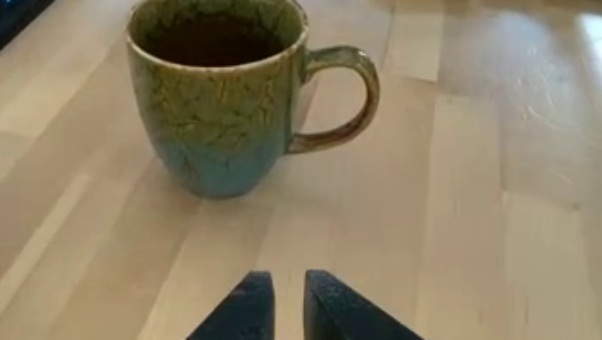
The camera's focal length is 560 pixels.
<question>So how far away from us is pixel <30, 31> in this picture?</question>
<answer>50.5 cm</answer>
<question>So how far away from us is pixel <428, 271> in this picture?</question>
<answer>33.6 cm</answer>
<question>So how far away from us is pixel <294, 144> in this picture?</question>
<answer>36.0 cm</answer>
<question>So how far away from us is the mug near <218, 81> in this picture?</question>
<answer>28.0 cm</answer>
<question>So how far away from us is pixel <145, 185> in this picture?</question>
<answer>36.9 cm</answer>
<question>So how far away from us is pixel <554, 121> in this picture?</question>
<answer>44.9 cm</answer>
